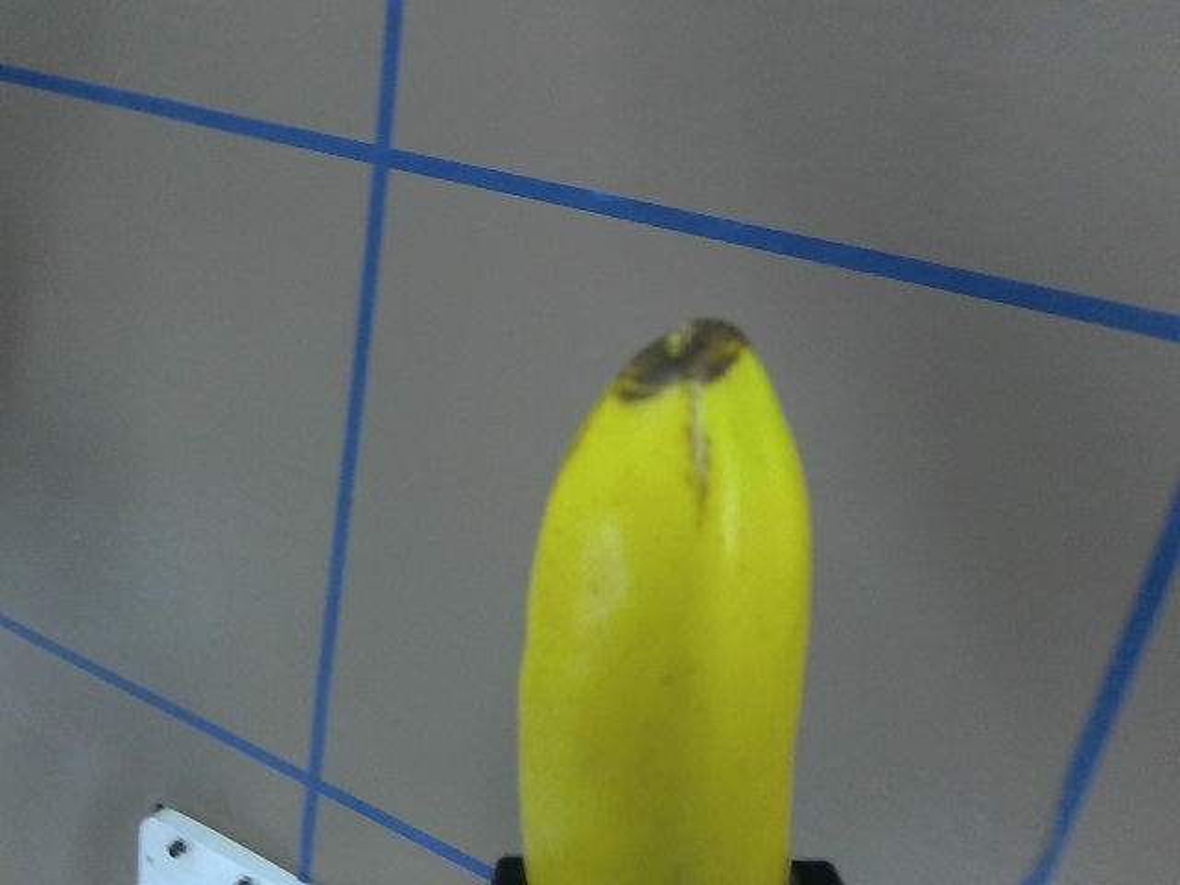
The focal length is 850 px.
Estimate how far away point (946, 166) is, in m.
0.352
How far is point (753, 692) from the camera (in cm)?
11.0
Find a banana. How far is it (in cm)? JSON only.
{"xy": [670, 594], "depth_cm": 10.8}
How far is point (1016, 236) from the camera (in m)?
0.348
